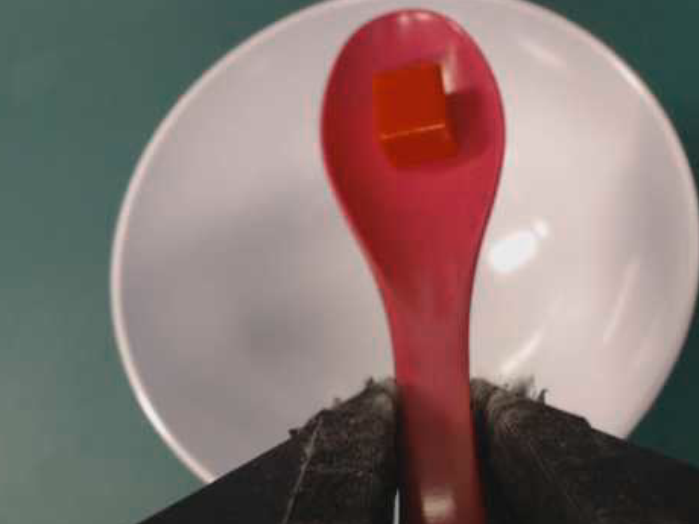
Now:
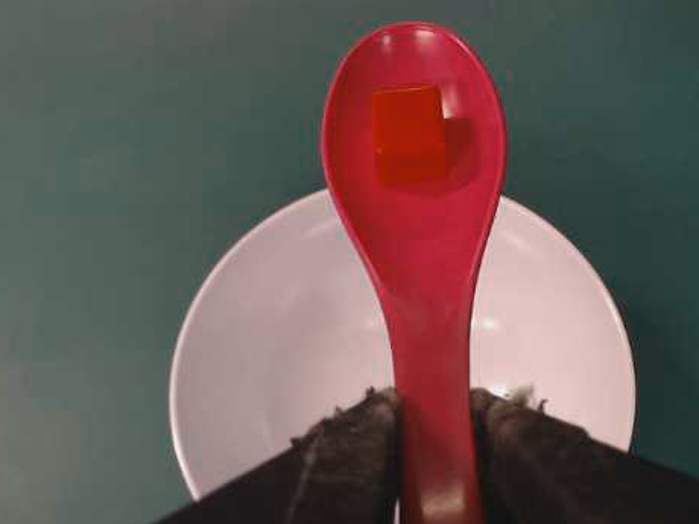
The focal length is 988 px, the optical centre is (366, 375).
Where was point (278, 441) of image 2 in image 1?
[265, 347]
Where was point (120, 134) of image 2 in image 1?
[53, 31]
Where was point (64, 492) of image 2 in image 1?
[37, 448]
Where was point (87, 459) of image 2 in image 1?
[58, 406]
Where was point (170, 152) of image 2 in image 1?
[111, 41]
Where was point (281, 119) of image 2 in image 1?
out of view
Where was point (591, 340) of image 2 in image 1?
[631, 157]
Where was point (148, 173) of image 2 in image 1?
[88, 70]
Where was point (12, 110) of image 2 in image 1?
out of view
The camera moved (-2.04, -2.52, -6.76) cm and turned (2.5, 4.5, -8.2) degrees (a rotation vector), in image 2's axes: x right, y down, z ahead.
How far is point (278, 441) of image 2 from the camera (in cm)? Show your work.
In image 1: (265, 347)
Lens distortion: small
Without the rotation = (265, 347) rotated by (-2.5, -4.5, 8.2) degrees = (188, 370)
Disparity in x = 188 - 278 = -90 px
Pixels from centre = 188 - 366 = -178 px
Depth = (focal length * move right - pixels from centre * move ahead) / disparity = (988 * (-2.04) - (-178) * (-6.76)) / (-90) = (-2015.52 - 1203.28) / (-90) = -3218.8 / (-90) = 35.8 cm
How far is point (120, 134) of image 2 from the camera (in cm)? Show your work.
In image 1: (53, 31)
Lens distortion: small
Without the rotation = (53, 31) rotated by (-2.5, -4.5, 8.2) degrees = (22, 23)
Disparity in y = 23 - 134 = -111 px
Pixels from centre = 23 - 375 = -352 px
Depth = (focal length * move down - pixels from centre * move ahead) / disparity = (988 * (-2.52) - (-352) * (-6.76)) / (-111) = (-2489.76 - 2379.52) / (-111) = -4869.28 / (-111) = 43.9 cm
